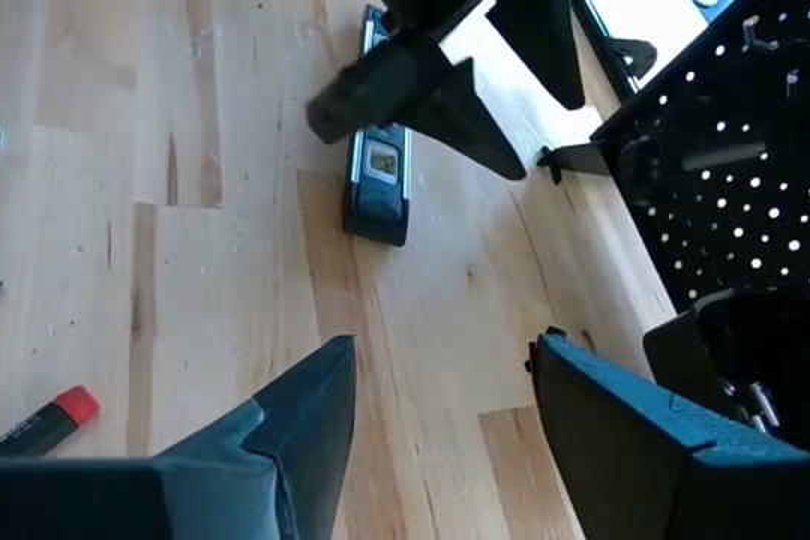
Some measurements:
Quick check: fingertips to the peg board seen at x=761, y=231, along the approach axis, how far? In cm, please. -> Looks like 22.5 centimeters.
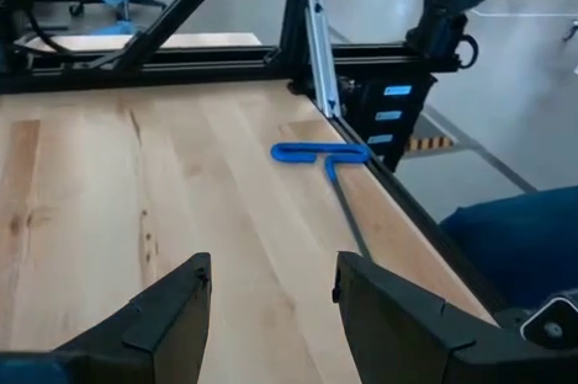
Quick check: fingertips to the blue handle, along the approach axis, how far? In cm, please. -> Looks like 30.8 centimeters.
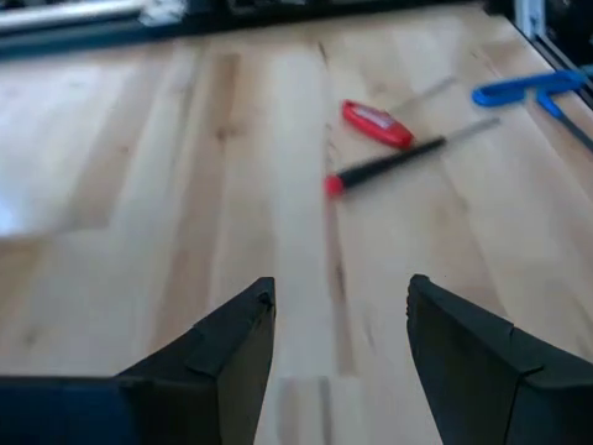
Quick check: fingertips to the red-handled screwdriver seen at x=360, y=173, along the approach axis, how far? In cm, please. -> Looks like 20.3 centimeters.
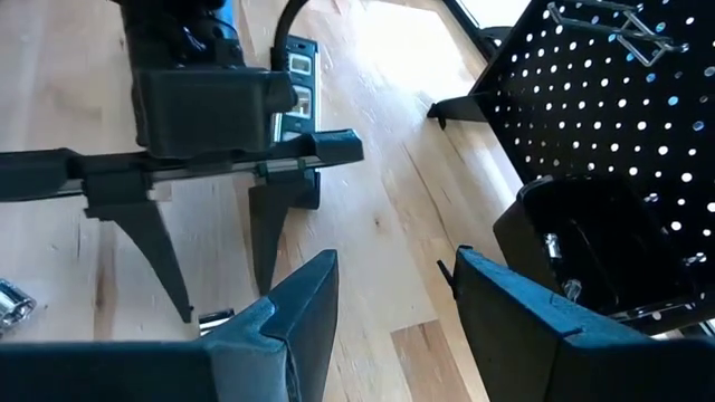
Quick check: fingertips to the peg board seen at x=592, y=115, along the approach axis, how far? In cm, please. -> Looks like 22.9 centimeters.
